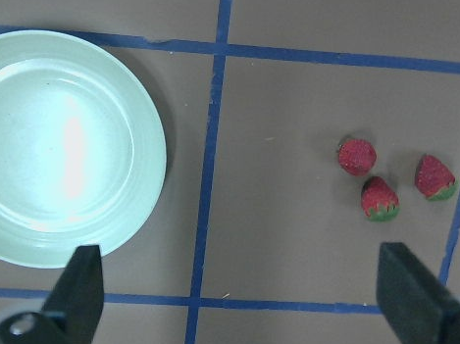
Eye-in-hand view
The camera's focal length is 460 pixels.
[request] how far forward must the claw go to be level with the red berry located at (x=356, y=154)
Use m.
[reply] 0.231
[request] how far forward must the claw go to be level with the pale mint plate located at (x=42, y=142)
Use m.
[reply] 0.231
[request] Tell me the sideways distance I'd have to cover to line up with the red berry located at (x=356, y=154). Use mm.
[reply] right 110
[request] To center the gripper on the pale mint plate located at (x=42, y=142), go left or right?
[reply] left
